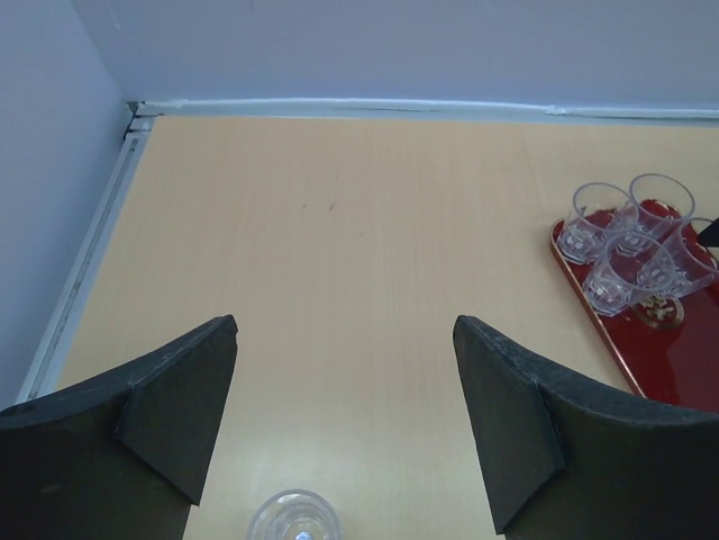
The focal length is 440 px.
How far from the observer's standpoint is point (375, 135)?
0.587m

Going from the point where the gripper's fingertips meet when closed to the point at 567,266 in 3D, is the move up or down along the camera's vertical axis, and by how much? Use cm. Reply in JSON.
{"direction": "up", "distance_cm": 2.7}

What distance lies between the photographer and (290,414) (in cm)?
39.7

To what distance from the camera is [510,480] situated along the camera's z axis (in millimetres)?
100

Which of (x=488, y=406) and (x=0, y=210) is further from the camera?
(x=0, y=210)

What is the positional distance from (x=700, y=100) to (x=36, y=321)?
2.903ft

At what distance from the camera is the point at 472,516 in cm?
35.6

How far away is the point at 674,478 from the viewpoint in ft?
0.168

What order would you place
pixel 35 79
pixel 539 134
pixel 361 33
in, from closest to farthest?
1. pixel 35 79
2. pixel 361 33
3. pixel 539 134

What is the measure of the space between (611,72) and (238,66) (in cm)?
49.9

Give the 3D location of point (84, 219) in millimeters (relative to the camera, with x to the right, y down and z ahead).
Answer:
(-340, -69, 532)

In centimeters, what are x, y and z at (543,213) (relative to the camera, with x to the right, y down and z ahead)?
(21.5, -7.5, 52.1)

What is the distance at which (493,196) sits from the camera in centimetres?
53.4

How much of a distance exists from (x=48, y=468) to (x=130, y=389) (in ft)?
0.076

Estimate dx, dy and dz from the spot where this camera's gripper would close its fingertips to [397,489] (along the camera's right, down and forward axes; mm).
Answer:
(35, 162, 217)

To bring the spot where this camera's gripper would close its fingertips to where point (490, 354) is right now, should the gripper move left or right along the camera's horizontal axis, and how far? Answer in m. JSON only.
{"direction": "right", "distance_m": 0.039}

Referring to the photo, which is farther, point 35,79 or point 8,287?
point 35,79

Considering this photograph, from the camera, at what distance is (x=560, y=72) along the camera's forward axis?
22.92 inches

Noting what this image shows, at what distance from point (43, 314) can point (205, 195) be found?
215mm

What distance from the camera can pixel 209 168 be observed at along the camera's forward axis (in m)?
0.555

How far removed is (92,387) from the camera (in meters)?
0.087

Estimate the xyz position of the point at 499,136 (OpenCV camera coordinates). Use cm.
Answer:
(18.4, -18.8, 58.9)

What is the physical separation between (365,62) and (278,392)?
43.2cm

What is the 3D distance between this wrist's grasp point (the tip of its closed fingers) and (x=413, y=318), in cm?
30.5

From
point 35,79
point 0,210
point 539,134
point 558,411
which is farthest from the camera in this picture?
point 539,134

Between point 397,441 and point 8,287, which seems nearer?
point 397,441

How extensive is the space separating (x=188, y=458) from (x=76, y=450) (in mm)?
46
